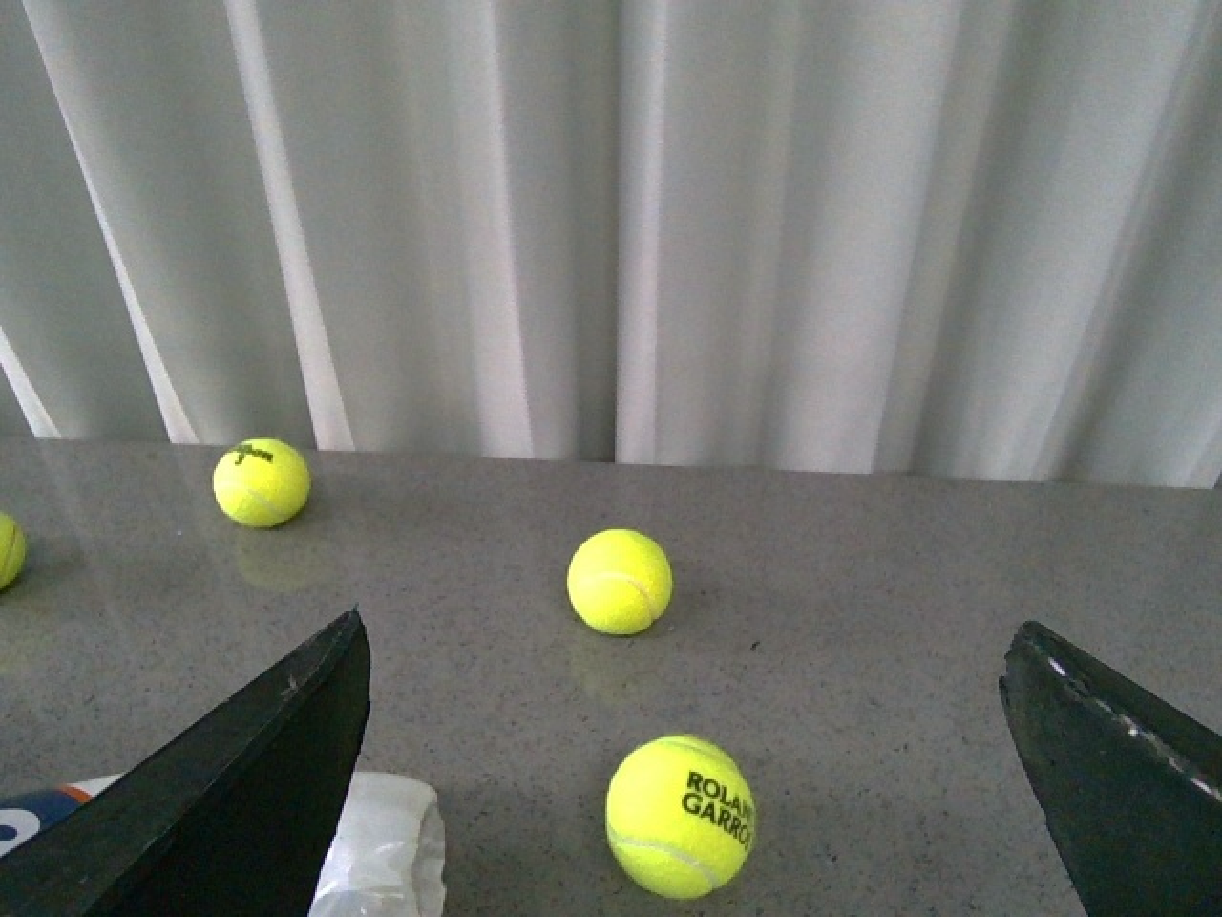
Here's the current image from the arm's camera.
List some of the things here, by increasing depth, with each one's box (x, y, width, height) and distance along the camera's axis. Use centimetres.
white plastic bag: [309, 772, 136, 145], 30.2 cm
yellow tennis ball: [605, 736, 151, 164], 32.2 cm
yellow tennis ball: [567, 529, 105, 107], 46.5 cm
yellow tennis ball: [0, 512, 27, 76], 52.3 cm
yellow tennis ball: [214, 439, 97, 88], 56.1 cm

